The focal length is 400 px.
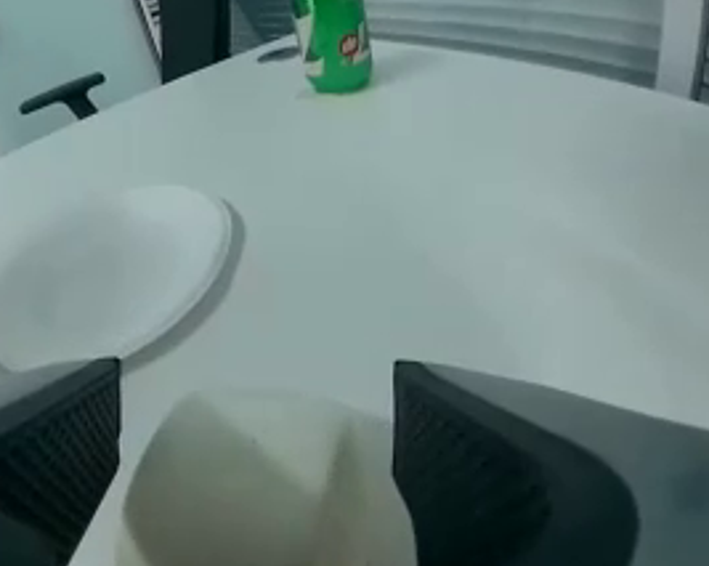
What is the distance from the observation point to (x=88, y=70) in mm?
1437

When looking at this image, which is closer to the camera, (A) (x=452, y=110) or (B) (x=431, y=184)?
(B) (x=431, y=184)

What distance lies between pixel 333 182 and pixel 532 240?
0.396 ft

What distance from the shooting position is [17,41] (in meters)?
1.144

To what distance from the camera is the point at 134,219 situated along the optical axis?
23.5 cm

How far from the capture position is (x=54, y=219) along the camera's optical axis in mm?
251

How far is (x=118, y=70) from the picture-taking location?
153.2cm

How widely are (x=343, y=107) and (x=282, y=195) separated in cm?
13.0

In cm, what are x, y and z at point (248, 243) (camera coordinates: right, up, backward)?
(-5.8, 2.1, -21.7)

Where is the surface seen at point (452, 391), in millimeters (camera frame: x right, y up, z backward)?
(19, -21, -80)

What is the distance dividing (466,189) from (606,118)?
5.25 inches

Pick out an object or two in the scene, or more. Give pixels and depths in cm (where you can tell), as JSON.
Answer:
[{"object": "pale bun", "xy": [248, 538]}, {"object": "plate", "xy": [112, 275], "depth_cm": 20.3}]

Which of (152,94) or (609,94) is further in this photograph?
(152,94)

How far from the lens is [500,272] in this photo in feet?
0.602

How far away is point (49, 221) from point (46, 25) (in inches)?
71.74

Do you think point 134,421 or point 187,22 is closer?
point 134,421

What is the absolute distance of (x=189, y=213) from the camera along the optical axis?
0.228m

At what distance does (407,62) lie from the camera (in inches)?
14.85
